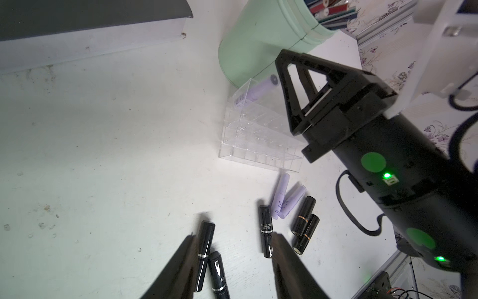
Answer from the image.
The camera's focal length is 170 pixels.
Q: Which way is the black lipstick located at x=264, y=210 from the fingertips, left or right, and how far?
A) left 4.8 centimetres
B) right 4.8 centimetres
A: B
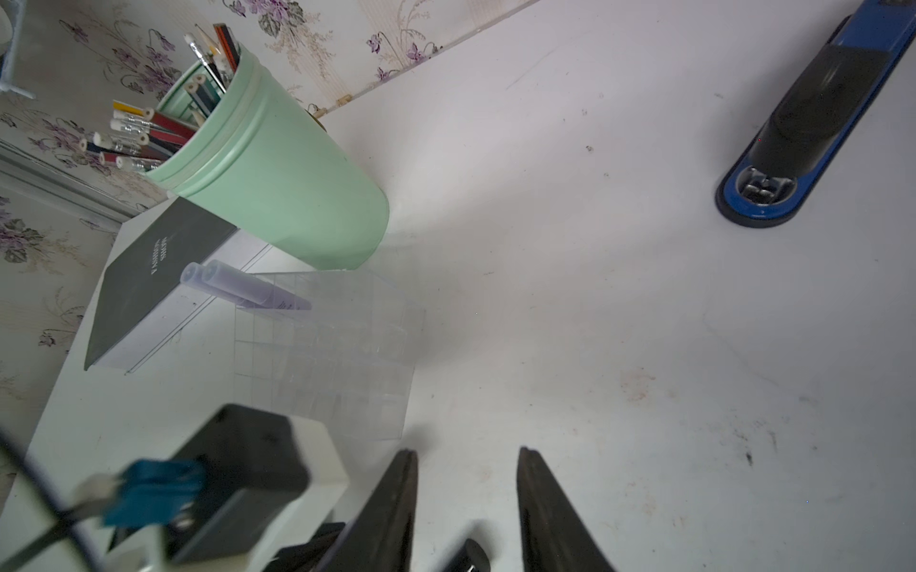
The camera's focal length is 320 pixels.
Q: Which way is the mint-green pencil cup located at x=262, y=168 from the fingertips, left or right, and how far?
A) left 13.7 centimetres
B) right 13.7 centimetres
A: A
